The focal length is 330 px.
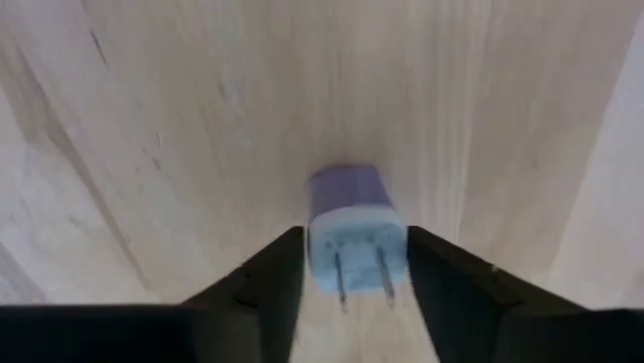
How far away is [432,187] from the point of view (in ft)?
0.430

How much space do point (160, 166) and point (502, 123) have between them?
126mm

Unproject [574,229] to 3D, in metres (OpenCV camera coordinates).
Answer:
(0.113, 0.021, 0.147)

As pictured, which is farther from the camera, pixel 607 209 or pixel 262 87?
pixel 607 209

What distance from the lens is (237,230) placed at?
137 millimetres

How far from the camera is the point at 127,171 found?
0.394 feet

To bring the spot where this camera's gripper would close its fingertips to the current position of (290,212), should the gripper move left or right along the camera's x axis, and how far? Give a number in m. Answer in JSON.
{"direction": "left", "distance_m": 0.024}

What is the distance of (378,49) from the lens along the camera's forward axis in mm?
103

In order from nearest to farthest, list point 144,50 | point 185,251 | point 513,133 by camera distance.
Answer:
1. point 144,50
2. point 513,133
3. point 185,251

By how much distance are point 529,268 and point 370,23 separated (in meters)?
0.139

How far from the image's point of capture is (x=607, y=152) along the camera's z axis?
12.7cm

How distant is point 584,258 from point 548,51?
0.109m

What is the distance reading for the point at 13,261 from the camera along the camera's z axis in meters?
0.139

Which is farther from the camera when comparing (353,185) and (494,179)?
(494,179)

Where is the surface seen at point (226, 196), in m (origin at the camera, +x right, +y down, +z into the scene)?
(-0.038, 0.005, 0.128)

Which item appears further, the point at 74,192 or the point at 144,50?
the point at 74,192

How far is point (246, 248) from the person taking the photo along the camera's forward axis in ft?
0.467

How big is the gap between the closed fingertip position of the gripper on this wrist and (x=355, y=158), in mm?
30

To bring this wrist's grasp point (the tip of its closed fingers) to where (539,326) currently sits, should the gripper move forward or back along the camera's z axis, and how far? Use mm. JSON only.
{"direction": "back", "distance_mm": 60}

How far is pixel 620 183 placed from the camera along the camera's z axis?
13.5 cm

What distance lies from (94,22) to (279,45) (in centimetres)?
5.4

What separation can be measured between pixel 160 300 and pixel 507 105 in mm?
171

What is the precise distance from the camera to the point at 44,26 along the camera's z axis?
0.094m

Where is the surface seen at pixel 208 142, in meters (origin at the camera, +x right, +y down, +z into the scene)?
(-0.041, -0.014, 0.116)

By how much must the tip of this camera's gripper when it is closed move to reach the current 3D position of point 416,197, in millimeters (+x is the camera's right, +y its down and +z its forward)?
(27, -12, 24)

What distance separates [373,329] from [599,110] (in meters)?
0.141

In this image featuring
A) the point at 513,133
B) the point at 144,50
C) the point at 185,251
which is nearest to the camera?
the point at 144,50
